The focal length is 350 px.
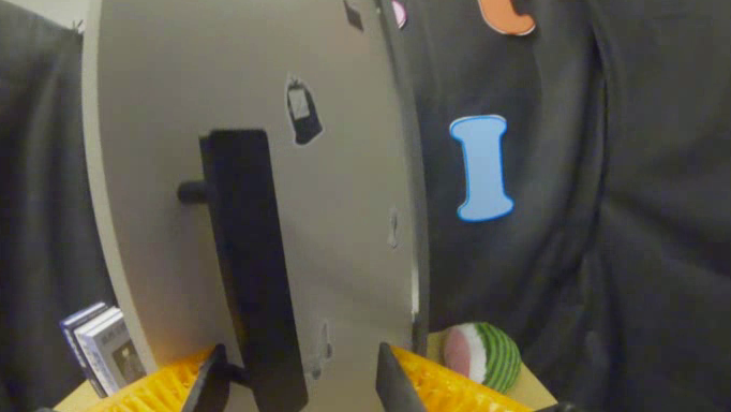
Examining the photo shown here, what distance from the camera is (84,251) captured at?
860 mm

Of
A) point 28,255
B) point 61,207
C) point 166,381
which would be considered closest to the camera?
point 166,381

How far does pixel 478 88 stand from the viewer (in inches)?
34.28

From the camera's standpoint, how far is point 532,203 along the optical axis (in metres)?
0.906

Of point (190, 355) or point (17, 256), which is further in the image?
point (17, 256)

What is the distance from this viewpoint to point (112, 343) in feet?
1.819

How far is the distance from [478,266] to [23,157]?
4.441 feet

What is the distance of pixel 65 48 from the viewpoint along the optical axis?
73.5 centimetres

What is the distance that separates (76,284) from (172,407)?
43.64 inches

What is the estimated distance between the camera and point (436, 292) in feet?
3.222

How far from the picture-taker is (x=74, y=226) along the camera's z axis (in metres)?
0.825

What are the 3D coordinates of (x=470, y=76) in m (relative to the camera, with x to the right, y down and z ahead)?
(0.294, -0.397, 0.867)

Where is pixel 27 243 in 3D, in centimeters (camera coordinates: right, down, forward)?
(-91.0, 11.3, 61.8)

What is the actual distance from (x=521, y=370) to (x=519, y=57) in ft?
2.955

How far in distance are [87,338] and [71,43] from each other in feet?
3.622

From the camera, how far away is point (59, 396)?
57.1 centimetres

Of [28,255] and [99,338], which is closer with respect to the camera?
[99,338]

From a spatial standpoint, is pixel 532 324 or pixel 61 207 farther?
pixel 532 324

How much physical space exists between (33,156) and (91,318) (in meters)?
0.579

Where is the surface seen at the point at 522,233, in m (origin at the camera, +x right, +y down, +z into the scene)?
(0.449, 0.085, 0.926)

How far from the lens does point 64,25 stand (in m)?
0.703

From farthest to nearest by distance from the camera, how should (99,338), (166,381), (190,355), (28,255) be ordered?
(28,255)
(99,338)
(190,355)
(166,381)

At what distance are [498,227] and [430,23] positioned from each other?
0.677 meters
